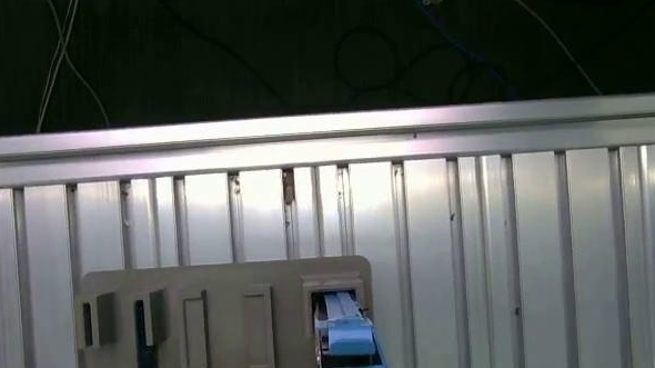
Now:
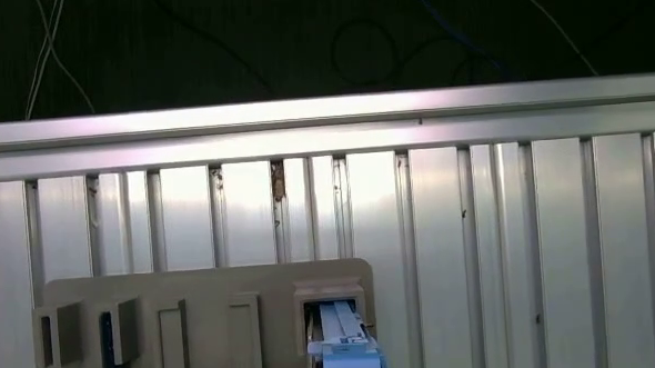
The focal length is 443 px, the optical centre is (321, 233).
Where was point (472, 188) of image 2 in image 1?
[459, 194]
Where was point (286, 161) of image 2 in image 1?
[296, 170]
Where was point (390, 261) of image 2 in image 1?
[386, 259]
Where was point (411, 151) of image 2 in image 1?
[406, 162]
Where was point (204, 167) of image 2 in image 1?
[224, 174]
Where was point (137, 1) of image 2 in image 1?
[147, 8]
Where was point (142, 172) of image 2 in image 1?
[169, 178]
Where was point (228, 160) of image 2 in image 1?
[244, 168]
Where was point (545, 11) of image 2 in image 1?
[542, 21]
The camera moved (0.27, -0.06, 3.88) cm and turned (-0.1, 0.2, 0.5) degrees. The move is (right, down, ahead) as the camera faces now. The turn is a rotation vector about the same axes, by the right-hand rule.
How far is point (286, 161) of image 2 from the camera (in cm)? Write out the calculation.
Match in image 1: (296, 170)
Lens distortion: small
Corrected for the turn = (296, 170) rotated by (0.1, -0.2, -0.5) degrees = (294, 169)
Shift in x = 294 − 286 = 8 px, too small to triangulate
Depth by eye ≈ 28.3 cm
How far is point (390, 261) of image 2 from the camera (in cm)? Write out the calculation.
Match in image 1: (386, 259)
Lens distortion: small
Corrected for the turn = (386, 259) rotated by (0.1, -0.2, -0.5) degrees = (385, 258)
Shift in x = 385 − 390 = -5 px, too small to triangulate
Depth by eye ≈ 28.3 cm
